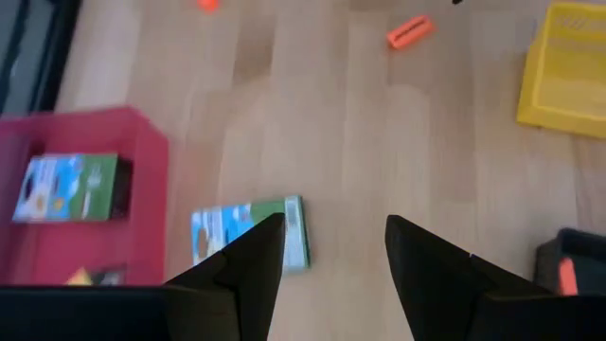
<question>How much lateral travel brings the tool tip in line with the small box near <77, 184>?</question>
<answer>For the small box near <77, 184>: 26.9 centimeters to the left.</answer>
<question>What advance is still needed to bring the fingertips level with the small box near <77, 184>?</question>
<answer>Still 22.1 centimeters.</answer>
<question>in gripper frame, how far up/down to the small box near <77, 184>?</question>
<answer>The up/down move of the end effector in its own frame that lines it up with the small box near <77, 184> is 7.3 centimeters down.</answer>
